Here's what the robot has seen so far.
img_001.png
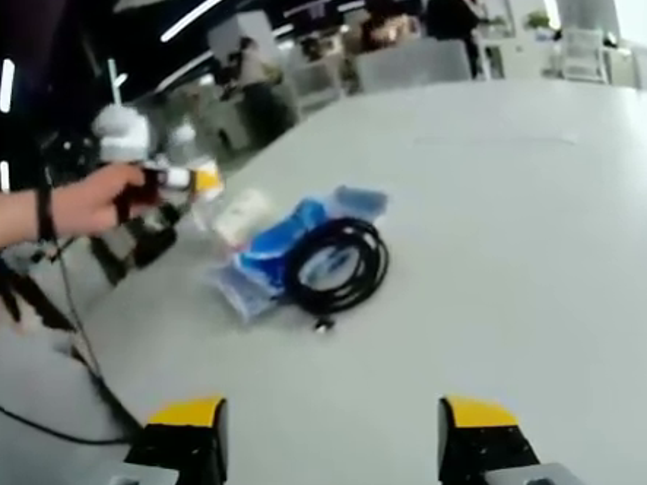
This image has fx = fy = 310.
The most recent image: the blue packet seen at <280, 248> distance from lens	341 mm.
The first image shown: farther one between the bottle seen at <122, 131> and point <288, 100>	Point <288, 100>.
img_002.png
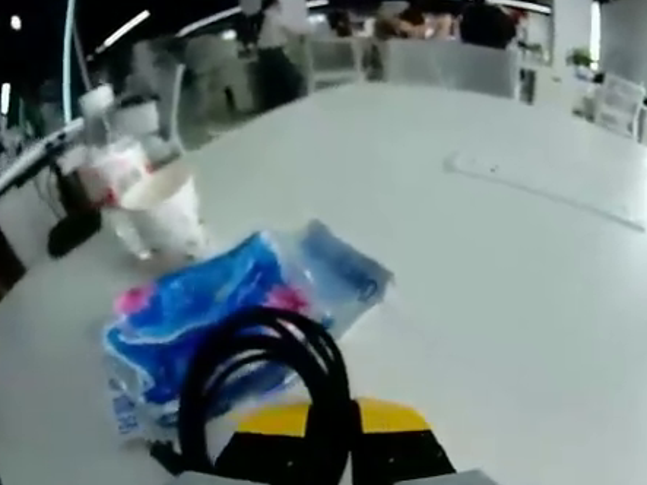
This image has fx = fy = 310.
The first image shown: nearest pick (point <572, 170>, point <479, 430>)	Point <479, 430>.
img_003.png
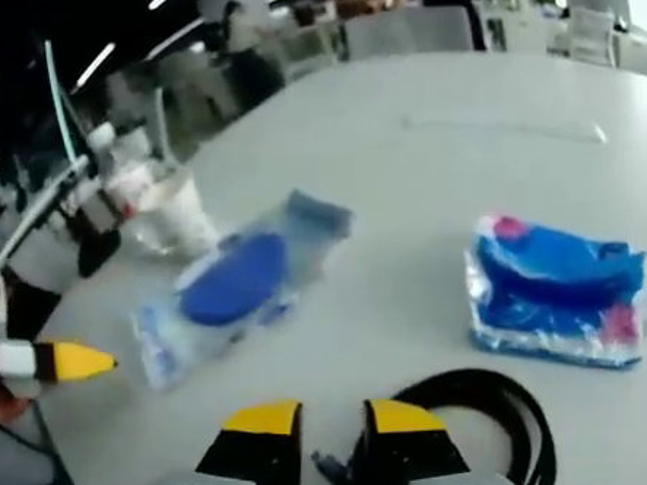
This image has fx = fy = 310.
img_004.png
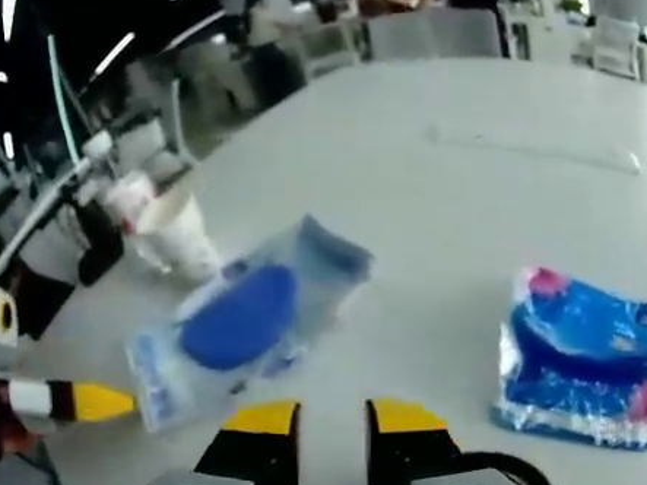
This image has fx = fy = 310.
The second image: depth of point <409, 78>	910 mm.
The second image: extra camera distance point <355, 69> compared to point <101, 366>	2176 mm.
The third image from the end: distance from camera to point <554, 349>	154 mm.
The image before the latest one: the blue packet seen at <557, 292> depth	151 mm.
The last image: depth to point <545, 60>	1890 mm.
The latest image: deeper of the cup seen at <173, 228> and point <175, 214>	Point <175, 214>.
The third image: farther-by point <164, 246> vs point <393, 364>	171 mm.
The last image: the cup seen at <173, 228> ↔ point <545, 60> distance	3158 mm.
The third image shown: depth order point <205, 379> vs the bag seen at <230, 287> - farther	The bag seen at <230, 287>.
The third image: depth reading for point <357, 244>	259 mm.
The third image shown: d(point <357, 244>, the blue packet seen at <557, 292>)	162 mm.
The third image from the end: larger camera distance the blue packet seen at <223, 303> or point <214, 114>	Point <214, 114>.
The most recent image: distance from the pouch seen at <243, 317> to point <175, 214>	129 mm.
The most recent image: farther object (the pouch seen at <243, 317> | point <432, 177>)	Point <432, 177>.
